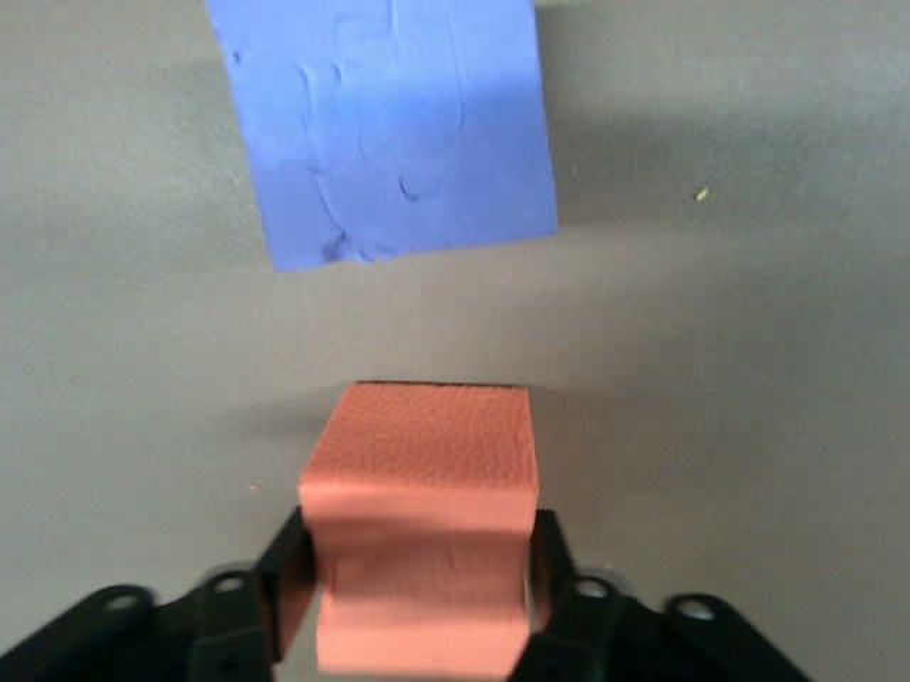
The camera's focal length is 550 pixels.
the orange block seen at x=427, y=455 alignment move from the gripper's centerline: Right: 0.002 m; up: 0.035 m.
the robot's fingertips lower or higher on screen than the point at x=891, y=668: Higher.
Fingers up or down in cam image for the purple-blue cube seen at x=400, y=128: Up.
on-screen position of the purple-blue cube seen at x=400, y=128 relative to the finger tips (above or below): Above.
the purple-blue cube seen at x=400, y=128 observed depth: 0.109 m.
